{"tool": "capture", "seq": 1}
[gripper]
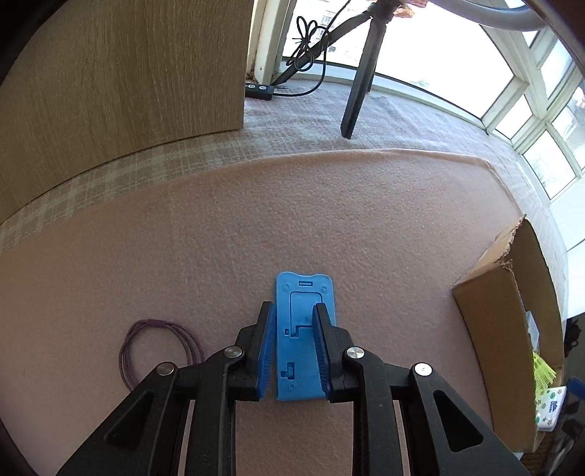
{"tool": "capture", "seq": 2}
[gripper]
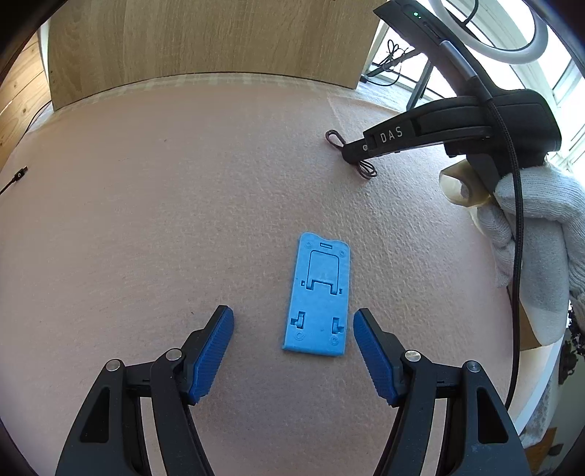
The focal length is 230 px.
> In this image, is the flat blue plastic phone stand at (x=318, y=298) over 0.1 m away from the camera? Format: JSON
{"estimate": true}
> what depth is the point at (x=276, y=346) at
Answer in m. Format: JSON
{"estimate_m": 0.124}
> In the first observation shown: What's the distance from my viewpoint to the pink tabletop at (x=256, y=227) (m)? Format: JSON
{"estimate_m": 0.151}
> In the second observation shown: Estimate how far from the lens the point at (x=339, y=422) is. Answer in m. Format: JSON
{"estimate_m": 0.109}
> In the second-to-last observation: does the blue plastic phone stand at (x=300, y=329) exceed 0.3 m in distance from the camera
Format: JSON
{"estimate": false}
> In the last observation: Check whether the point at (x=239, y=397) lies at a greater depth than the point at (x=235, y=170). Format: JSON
{"estimate": false}
